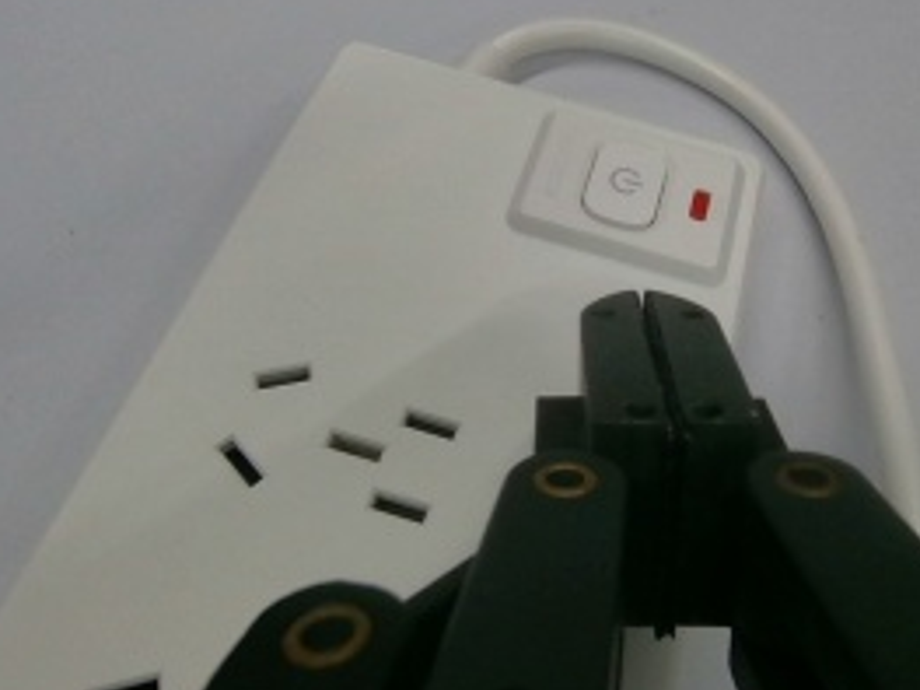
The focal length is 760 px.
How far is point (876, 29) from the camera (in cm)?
20.2
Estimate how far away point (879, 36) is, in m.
0.201
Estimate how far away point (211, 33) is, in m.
0.177
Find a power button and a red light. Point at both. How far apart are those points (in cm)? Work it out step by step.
Power button: at (624, 187), depth ≈ 13.4 cm
Red light: at (701, 208), depth ≈ 13.5 cm
Offset in the image plane ≈ 1.4 cm
Depth offset = 13.5 − 13.4 = 0.1 cm
Total distance = √(offset in the image plane² + depth offset²) = √(1.4² + 0.1²) = 1.4 cm
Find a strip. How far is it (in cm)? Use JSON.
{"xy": [348, 352], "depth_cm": 11.6}
